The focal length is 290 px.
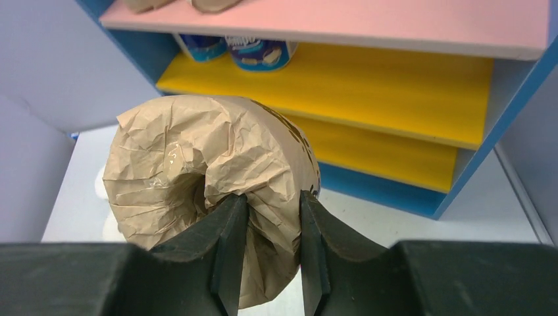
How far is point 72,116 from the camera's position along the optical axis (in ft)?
2.802

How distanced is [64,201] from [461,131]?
952mm

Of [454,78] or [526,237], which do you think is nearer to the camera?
[454,78]

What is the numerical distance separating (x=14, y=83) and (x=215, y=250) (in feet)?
3.148

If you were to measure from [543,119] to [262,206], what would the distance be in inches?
24.28

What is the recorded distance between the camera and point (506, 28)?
0.694 ft

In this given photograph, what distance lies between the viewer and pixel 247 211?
130 mm

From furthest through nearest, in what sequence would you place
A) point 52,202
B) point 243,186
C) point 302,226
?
point 52,202 → point 243,186 → point 302,226

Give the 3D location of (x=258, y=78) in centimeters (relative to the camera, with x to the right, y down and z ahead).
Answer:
(-2.7, -12.0, 43.6)

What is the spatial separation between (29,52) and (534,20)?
0.894m

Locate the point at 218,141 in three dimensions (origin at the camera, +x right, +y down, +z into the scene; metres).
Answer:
(-0.026, -0.007, 0.126)

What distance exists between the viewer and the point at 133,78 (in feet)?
2.408

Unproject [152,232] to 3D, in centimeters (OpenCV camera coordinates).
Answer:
(-6.1, 3.7, 13.9)

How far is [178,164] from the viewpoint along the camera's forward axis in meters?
0.129

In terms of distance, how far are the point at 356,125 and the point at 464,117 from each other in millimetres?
121

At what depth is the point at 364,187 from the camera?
1.928ft

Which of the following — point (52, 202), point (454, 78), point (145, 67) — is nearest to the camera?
point (454, 78)

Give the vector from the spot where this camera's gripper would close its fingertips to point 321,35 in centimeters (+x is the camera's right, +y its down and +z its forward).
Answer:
(4.4, -13.1, 11.4)

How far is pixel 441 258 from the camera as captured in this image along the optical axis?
0.106ft

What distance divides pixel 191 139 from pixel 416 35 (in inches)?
8.07

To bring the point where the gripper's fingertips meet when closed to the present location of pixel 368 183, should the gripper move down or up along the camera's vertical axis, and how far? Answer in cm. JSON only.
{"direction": "down", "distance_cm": 3.5}

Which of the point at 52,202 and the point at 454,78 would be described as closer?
the point at 454,78

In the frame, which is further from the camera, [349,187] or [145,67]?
[349,187]

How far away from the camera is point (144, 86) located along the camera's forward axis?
760 mm

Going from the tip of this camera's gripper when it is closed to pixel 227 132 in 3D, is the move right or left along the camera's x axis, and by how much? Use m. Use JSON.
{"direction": "left", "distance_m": 0.019}

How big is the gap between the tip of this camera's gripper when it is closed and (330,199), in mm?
476

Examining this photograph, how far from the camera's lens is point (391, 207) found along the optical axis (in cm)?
56.4
